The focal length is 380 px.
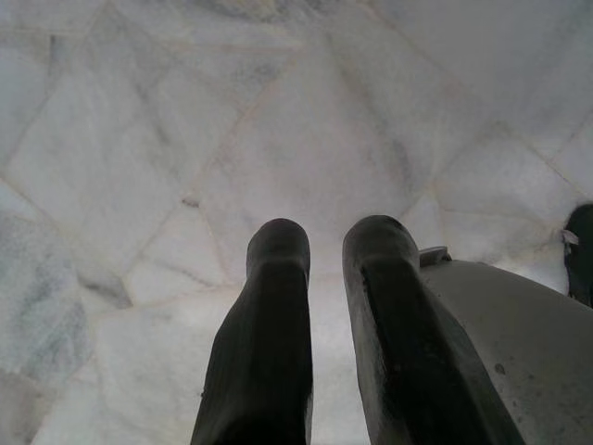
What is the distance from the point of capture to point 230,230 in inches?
24.49

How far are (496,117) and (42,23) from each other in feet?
2.475

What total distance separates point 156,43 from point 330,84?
0.966 feet

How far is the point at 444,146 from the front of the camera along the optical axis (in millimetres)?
556

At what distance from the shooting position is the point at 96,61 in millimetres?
626

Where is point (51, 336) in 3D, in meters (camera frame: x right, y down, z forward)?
(-0.470, 0.216, 0.702)

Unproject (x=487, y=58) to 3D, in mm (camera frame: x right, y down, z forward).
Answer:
(270, -234, 535)

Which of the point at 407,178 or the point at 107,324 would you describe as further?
the point at 107,324

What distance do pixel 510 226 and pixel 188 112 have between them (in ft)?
1.748

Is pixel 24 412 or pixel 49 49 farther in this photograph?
pixel 24 412

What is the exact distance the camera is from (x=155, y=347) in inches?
26.50

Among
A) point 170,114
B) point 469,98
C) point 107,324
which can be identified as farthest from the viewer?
point 107,324

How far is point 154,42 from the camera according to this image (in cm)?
60.5

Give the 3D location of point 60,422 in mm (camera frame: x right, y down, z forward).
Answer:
(-465, 390, 722)

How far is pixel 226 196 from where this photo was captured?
0.615 metres

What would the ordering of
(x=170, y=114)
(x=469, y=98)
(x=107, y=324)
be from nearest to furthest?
(x=469, y=98)
(x=170, y=114)
(x=107, y=324)

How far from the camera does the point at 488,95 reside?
540 millimetres

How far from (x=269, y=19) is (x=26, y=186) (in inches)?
20.51

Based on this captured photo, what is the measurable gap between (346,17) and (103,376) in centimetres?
75.3

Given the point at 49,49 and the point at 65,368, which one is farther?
the point at 65,368

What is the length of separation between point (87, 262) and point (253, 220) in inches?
12.67

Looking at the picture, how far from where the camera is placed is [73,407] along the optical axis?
28.12 inches

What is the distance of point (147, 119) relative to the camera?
24.46 inches
